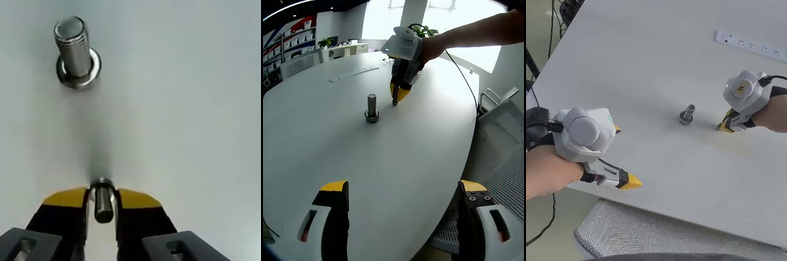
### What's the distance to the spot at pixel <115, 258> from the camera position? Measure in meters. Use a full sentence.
In camera coordinates, the spot at pixel <115, 258> has a depth of 0.136 m.

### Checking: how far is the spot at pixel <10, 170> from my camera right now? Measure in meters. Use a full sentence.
The spot at pixel <10, 170> lies at roughly 0.127 m from the camera.

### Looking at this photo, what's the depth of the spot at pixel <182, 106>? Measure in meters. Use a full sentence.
The camera sees the spot at pixel <182, 106> at a depth of 0.159 m.

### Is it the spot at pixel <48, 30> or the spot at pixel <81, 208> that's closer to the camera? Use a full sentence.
Depth-wise, of the spot at pixel <48, 30> and the spot at pixel <81, 208>, the nearer is the spot at pixel <81, 208>.

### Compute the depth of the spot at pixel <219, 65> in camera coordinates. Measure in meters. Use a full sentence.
The spot at pixel <219, 65> is at a depth of 0.173 m.

